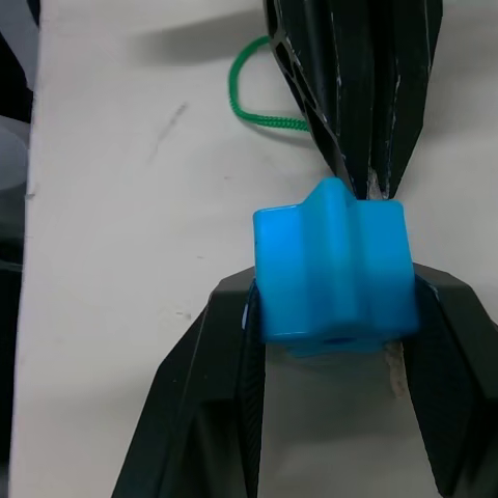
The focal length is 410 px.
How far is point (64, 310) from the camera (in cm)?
10.2
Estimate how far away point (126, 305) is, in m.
0.102
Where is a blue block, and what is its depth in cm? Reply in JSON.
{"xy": [332, 274], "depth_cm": 7.0}
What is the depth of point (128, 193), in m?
0.114
